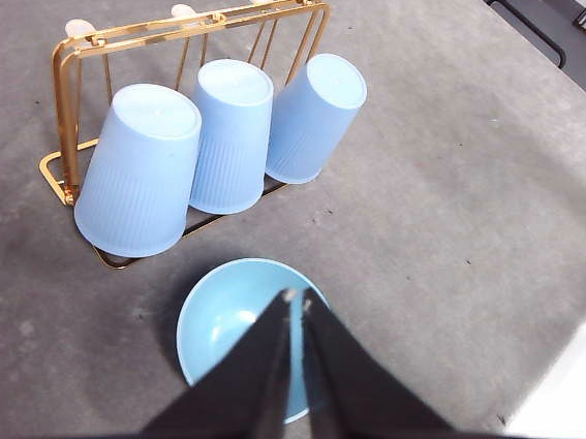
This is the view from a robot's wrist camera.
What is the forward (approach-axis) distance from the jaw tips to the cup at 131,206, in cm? 18.9 centimetres in the pointing direction.
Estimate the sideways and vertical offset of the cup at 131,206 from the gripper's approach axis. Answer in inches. Go 4.4 inches to the left and 1.9 inches down.
